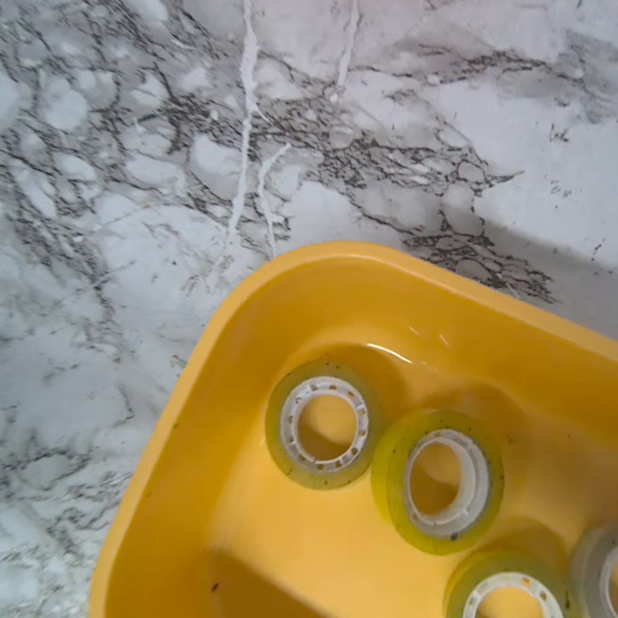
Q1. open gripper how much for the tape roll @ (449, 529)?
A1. Around 5.0 cm.

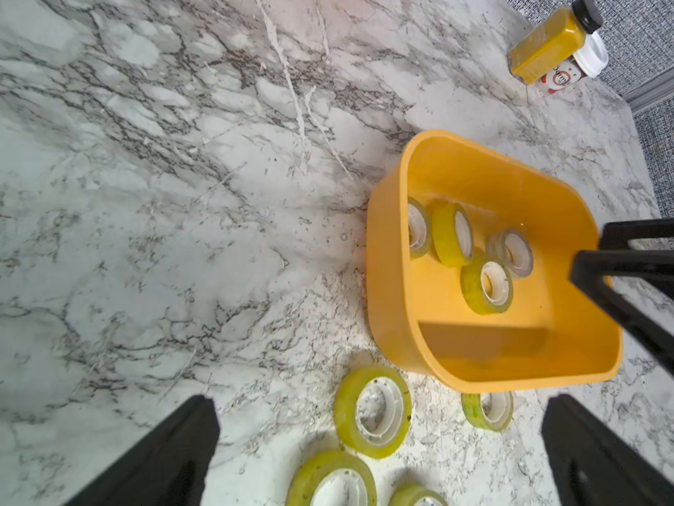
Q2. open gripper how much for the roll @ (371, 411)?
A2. Around 4.8 cm.

